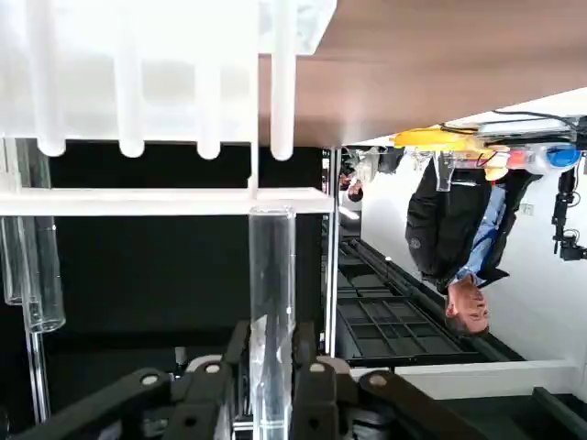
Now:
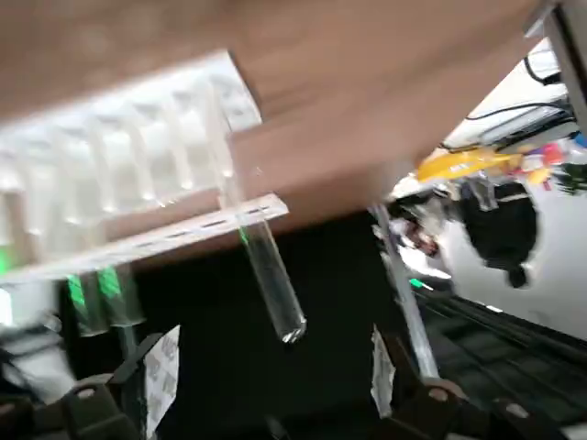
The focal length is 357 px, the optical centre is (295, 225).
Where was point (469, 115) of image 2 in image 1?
[496, 109]
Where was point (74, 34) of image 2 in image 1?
out of view
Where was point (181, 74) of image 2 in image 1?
out of view
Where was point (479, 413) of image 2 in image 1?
on the gripper
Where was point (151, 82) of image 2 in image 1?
out of view
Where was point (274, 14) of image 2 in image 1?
out of view
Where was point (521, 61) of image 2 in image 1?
out of view
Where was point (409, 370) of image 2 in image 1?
on the gripper
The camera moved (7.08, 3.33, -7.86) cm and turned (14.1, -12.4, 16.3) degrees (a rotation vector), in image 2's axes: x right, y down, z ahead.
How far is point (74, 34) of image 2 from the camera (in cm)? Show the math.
Match in image 1: out of view, so can't triangulate
Depth ≈ 16.8 cm
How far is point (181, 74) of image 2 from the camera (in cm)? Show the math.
Match in image 1: out of view, so can't triangulate
Depth ≈ 21.8 cm
